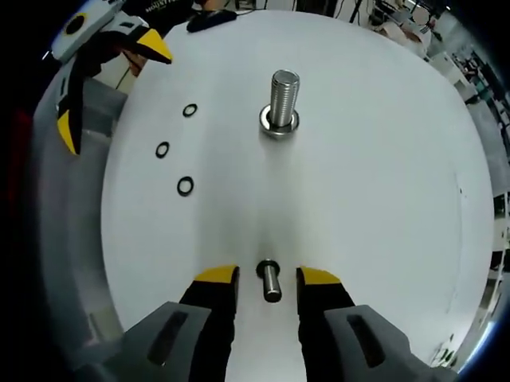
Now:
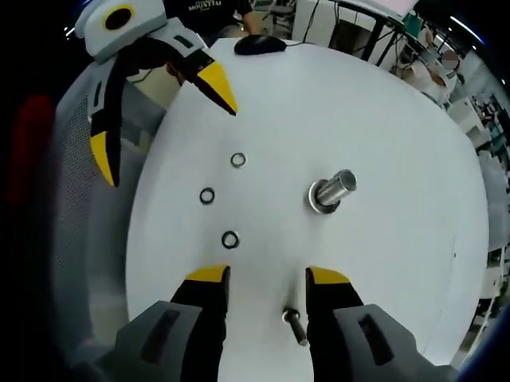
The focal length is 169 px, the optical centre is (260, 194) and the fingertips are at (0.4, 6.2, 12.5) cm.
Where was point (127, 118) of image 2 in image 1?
[92, 107]
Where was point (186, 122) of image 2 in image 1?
[144, 96]
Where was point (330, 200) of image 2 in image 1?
[283, 117]
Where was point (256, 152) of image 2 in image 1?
[207, 99]
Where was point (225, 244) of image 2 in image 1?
[180, 191]
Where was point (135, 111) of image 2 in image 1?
[102, 103]
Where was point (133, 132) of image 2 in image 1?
[102, 122]
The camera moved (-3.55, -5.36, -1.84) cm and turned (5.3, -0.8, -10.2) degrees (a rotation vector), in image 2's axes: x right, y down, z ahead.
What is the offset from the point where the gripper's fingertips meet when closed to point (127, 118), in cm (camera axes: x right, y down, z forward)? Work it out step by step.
Match in image 1: (92, 107)
Lens distortion: too large to triangulate
Depth by eye ≈ 16.8 cm
Right of the camera ≈ -19.2 cm
Down from the camera ≈ -11.0 cm
From the fingertips = (right, down, depth) - fingertips = (-19.2, -11.0, 16.8) - (0.4, 6.2, 12.5) = (-19.6, -17.2, 4.3) cm
Between the fingers? no
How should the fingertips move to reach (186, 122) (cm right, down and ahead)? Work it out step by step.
Match in image 1: (144, 96)
Lens distortion: too large to triangulate
Depth by eye ≈ 21.0 cm
Right of the camera ≈ -10.6 cm
Down from the camera ≈ -10.3 cm
From the fingertips = (right, down, depth) - fingertips = (-10.6, -10.3, 21.0) - (0.4, 6.2, 12.5) = (-11.0, -16.5, 8.5) cm
Between the fingers? no
